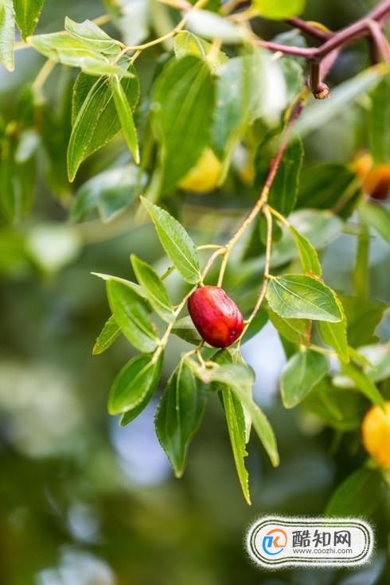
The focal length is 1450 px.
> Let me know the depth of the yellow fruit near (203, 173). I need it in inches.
approx. 29.3 inches
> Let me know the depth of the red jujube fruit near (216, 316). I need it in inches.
approx. 19.5 inches
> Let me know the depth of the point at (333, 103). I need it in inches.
approx. 27.3 inches
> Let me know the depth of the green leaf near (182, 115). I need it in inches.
approx. 23.0 inches
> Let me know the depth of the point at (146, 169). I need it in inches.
approx. 26.4 inches
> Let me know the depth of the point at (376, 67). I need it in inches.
approx. 26.3 inches
